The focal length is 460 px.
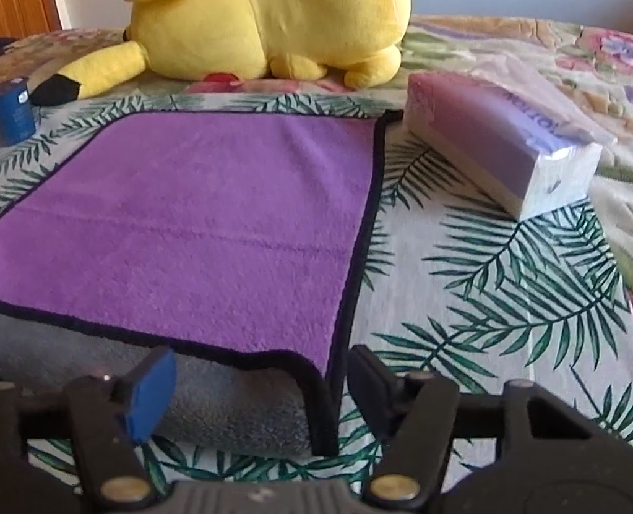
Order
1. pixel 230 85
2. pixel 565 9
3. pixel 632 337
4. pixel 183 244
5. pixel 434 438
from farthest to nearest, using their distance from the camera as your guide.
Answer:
pixel 565 9, pixel 230 85, pixel 183 244, pixel 632 337, pixel 434 438

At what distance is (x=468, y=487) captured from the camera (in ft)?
0.186

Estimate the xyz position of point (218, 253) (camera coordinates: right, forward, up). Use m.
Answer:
(-0.061, 0.280, 0.002)

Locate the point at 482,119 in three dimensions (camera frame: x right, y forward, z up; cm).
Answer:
(12.3, 30.8, 9.8)

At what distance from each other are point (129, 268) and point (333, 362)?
0.142 metres

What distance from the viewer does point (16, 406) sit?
0.234 ft

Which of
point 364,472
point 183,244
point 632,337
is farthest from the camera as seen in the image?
point 183,244

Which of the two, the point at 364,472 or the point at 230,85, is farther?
the point at 230,85

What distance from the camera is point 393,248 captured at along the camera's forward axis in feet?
0.945

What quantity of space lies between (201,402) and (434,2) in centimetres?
155.4

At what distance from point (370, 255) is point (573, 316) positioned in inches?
5.22

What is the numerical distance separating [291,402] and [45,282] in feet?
0.621

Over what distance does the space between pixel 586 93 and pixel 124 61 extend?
63.4 cm

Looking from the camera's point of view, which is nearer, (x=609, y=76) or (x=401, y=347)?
(x=401, y=347)

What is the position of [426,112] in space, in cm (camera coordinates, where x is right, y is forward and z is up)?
(9.5, 36.8, 12.1)

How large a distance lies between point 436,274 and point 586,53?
2.151 feet

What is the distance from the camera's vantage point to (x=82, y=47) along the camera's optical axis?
0.750 m

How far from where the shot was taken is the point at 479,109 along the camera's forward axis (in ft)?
1.024

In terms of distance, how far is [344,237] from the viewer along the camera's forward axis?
0.290m

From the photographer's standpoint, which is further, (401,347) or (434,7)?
(434,7)

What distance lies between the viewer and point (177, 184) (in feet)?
1.117

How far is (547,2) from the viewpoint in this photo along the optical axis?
4.079ft

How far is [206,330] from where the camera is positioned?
23.5 centimetres
